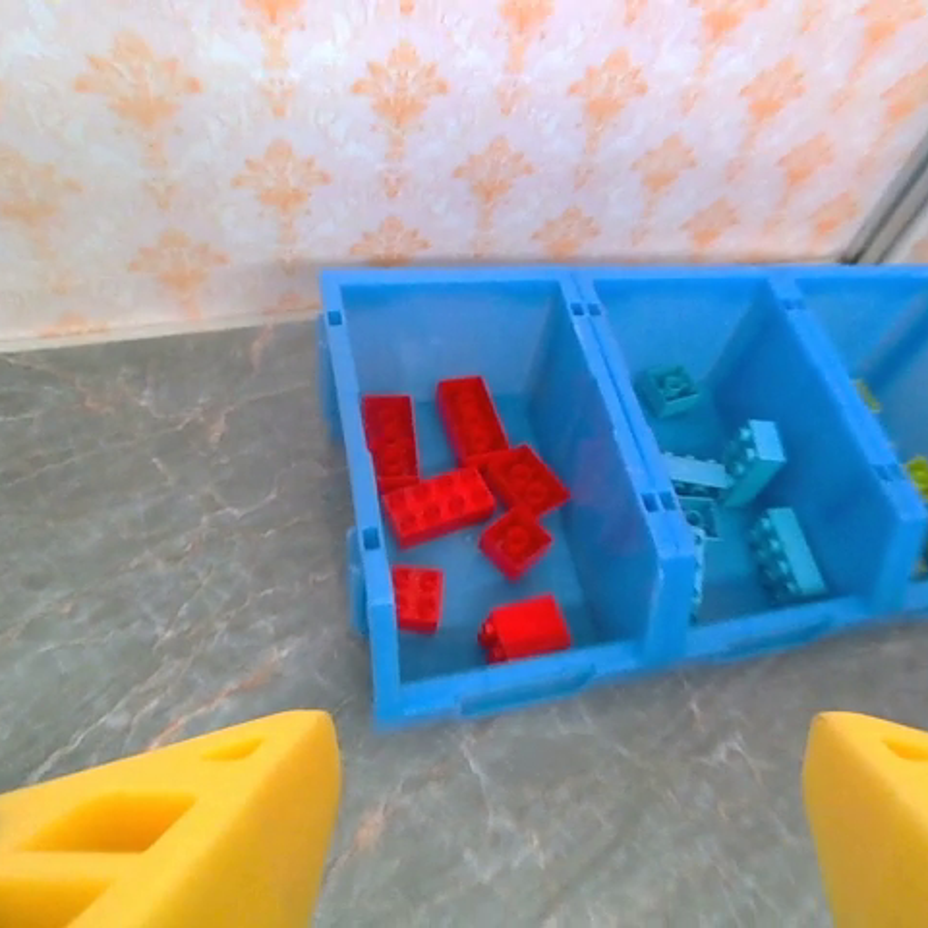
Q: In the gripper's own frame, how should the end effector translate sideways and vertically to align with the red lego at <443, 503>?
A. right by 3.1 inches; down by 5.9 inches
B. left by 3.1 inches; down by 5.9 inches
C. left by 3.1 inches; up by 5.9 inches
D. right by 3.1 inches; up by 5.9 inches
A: B.
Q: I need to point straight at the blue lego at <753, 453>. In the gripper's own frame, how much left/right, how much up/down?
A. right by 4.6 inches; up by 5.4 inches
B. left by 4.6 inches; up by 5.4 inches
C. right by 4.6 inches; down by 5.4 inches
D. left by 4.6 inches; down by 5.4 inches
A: C.
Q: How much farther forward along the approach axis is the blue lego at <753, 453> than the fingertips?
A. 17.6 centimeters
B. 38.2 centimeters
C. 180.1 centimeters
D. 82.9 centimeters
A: B.
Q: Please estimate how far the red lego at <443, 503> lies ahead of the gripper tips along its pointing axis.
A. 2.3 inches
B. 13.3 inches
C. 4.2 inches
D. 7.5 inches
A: B.
